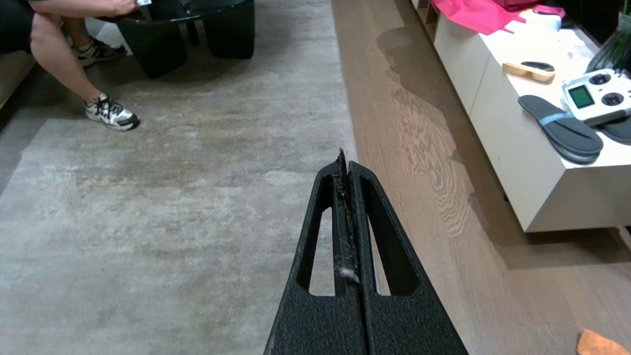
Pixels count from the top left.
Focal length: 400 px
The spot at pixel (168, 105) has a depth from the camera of 1.90 metres.
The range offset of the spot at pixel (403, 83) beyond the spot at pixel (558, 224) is 0.77 metres.
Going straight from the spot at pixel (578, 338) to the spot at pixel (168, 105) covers 1.86 metres.
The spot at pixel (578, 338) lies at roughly 1.10 metres from the camera.
